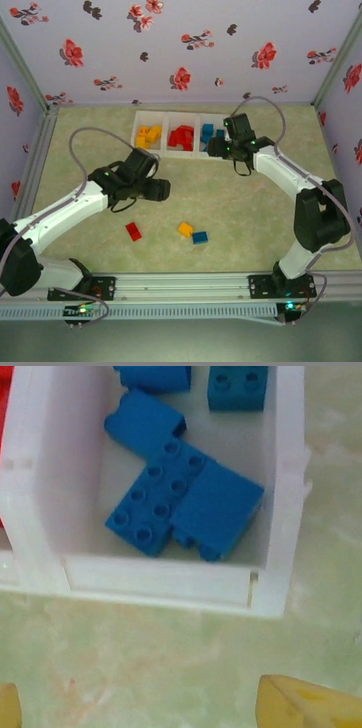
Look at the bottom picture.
camera-to-point 185,642 distance ... 8.8in
point 249,549 → the bin divider seen at 30,451 length ... 4.9in
viewer distance to the bin divider seen at 30,451 ... 6.7in
